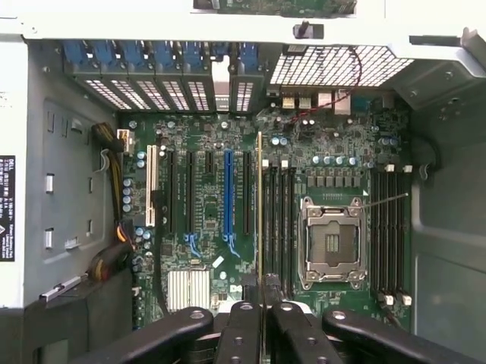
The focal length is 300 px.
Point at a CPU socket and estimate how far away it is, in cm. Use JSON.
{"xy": [331, 234], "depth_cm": 33.0}
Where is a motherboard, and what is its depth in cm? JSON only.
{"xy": [272, 191], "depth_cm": 32.9}
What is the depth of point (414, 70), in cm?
25.0
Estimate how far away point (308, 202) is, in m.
0.332
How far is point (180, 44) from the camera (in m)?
0.205
